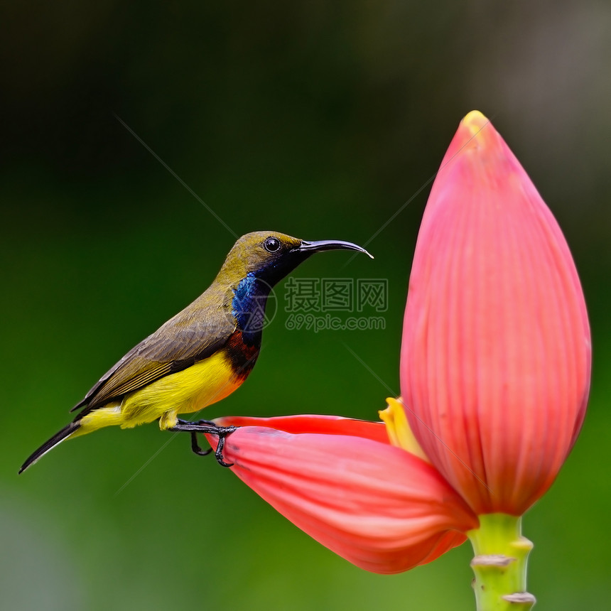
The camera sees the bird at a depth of thirteen inches.
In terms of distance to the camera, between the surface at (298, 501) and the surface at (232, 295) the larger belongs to the surface at (232, 295).
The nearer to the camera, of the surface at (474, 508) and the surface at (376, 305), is the surface at (474, 508).
